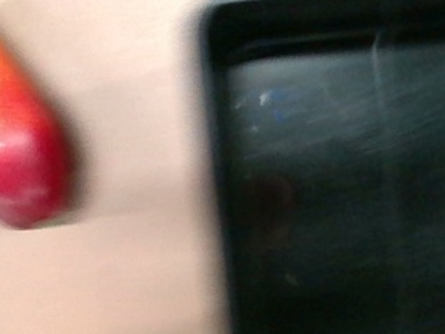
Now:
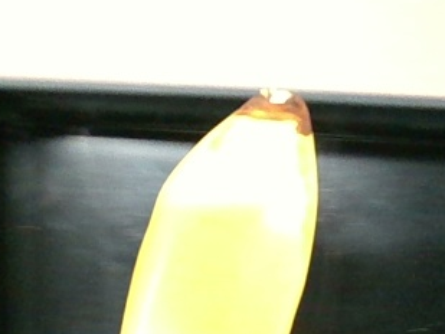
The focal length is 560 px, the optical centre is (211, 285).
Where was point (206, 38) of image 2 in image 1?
out of view
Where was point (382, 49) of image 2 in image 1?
out of view
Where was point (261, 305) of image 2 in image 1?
out of view
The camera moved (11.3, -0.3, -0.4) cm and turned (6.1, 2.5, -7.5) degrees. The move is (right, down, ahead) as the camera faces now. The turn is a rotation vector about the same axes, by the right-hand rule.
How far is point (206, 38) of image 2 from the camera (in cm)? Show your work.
In image 1: out of view, so can't triangulate
Depth ≈ 29.1 cm
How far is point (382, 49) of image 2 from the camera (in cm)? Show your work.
In image 1: out of view, so can't triangulate
Depth ≈ 28.4 cm
